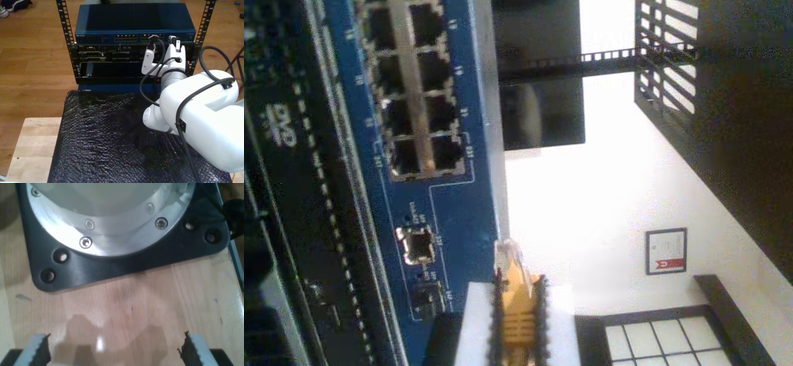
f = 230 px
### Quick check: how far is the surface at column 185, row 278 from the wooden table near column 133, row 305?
0.04m

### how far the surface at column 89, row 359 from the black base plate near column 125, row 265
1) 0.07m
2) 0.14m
1

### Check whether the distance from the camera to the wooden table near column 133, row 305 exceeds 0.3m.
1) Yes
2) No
2

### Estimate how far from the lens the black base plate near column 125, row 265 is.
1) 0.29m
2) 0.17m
2

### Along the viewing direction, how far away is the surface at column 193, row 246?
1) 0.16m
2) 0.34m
1

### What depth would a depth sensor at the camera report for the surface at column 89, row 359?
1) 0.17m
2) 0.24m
1

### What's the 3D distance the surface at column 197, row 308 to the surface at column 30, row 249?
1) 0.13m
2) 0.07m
1

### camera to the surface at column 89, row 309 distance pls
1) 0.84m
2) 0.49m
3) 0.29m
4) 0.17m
4

